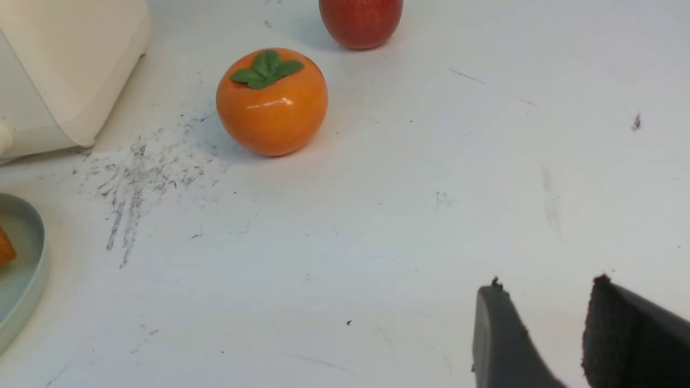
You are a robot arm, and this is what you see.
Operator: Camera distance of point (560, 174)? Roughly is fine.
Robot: Approximately 32 centimetres.
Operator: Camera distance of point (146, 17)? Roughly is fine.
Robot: Approximately 52 centimetres.
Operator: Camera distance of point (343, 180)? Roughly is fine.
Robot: Approximately 34 centimetres.
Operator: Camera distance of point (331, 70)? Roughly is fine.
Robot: Approximately 46 centimetres.
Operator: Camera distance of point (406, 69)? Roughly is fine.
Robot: Approximately 45 centimetres.
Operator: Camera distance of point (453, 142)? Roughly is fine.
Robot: Approximately 36 centimetres.
